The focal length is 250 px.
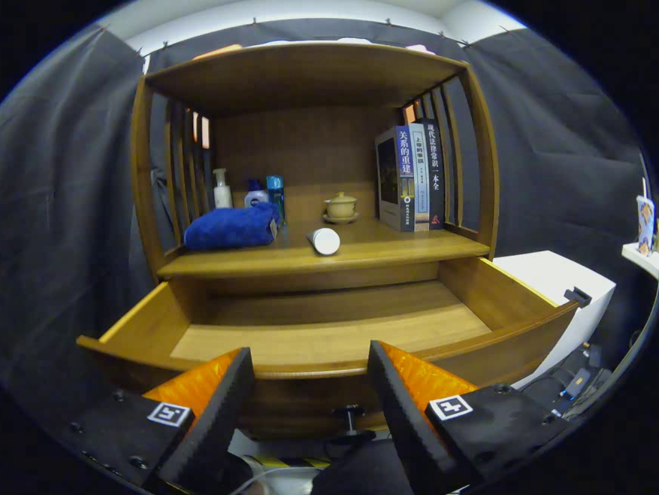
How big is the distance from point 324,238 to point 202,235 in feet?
0.78

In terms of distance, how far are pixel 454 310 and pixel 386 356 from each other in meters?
0.34

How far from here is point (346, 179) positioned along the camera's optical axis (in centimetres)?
65.1

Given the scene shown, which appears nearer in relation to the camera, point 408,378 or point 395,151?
point 408,378

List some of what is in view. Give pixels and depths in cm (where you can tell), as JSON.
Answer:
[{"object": "small shelf", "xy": [640, 257]}, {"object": "blue cloth", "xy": [234, 228], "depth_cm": 41.8}, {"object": "lidded cup", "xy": [340, 205], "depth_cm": 57.8}, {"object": "white tube", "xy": [324, 241], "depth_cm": 35.0}, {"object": "white box", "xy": [561, 283]}, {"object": "drawer", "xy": [332, 336], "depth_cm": 36.1}]

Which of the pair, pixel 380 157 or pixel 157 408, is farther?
pixel 380 157

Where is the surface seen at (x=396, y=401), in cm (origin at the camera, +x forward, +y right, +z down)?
(8.1, 3.0, 7.3)

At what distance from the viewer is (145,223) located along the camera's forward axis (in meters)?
0.29

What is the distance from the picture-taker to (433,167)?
45.6 centimetres

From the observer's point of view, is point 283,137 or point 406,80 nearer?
point 406,80

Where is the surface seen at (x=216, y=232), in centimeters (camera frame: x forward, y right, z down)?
(41.7, -20.5, -3.2)

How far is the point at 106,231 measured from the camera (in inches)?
25.36

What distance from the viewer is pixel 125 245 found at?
0.76 meters

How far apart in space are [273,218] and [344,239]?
0.17m

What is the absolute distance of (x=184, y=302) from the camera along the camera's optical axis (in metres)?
0.37

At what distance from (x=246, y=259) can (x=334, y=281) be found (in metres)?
0.20

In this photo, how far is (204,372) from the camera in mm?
99

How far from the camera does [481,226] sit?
0.37 metres
